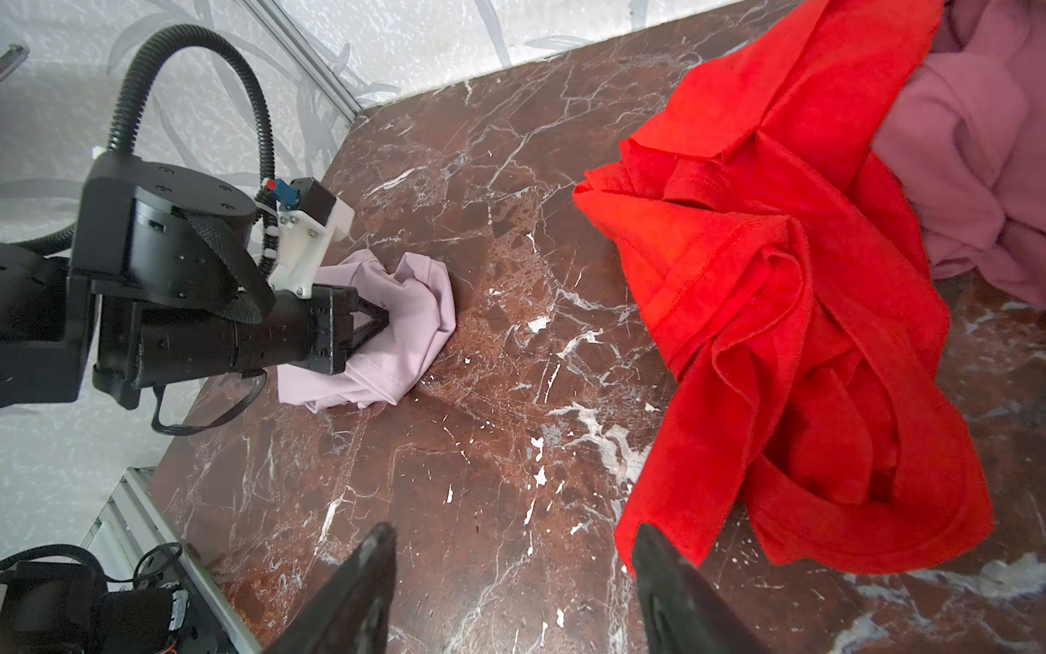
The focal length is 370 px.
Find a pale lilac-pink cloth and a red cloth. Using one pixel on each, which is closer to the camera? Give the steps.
Pale lilac-pink cloth: at (387, 366), depth ≈ 36.1 cm
Red cloth: at (873, 443), depth ≈ 17.3 cm
Comparison: 17.3 < 36.1
Closer to the camera: red cloth
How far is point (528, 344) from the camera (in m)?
0.334
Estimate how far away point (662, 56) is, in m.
0.404
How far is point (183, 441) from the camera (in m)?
0.545
